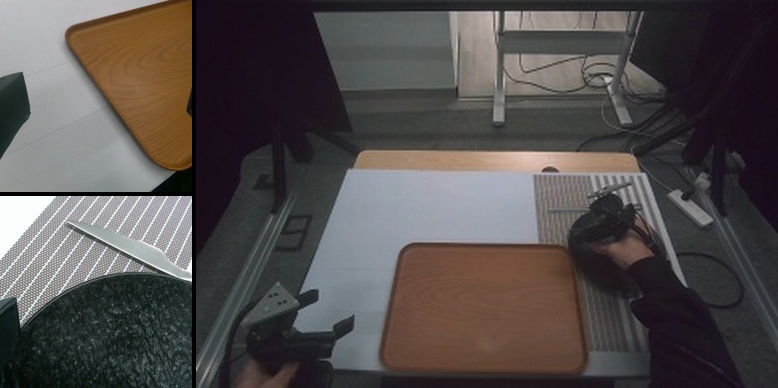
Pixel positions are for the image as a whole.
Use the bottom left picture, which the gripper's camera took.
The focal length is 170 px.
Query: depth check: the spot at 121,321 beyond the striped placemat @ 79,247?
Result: no
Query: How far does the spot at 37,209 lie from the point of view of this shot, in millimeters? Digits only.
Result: 175
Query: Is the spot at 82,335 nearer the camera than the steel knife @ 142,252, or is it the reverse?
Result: spot at 82,335
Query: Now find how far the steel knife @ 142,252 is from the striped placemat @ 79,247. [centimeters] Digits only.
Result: 6.1
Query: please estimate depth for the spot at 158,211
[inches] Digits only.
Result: 7.4
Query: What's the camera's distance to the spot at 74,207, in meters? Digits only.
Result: 0.180
